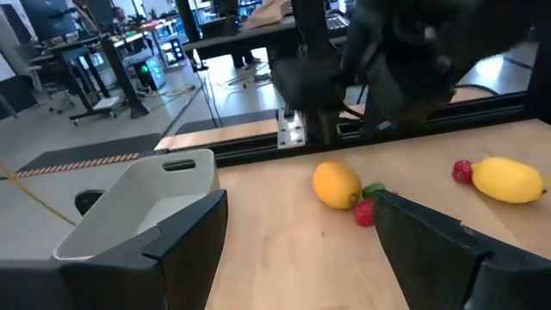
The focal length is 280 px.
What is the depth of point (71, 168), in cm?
276.3
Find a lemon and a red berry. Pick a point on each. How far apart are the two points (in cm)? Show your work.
Lemon: at (508, 180), depth ≈ 31.2 cm
Red berry: at (364, 207), depth ≈ 34.3 cm
Difference in the image plane ≈ 15.8 cm
Depth difference = 34.3 - 31.2 = 3.1 cm
Distance = √(difference in the image plane² + depth difference²) = √(15.8² + 3.1²) = 16.1 cm
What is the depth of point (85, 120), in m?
4.141
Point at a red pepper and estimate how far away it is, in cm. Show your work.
Pixel: (461, 173)
Opposite edges: (462, 160), (462, 182)
Apparent size = 182 - 160 = 22 px
Physical size ≈ 3.0 cm
Depth = focal length × physical size / apparent size = 280 × 3.0 / 22 = 38.2 cm
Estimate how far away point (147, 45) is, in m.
4.813
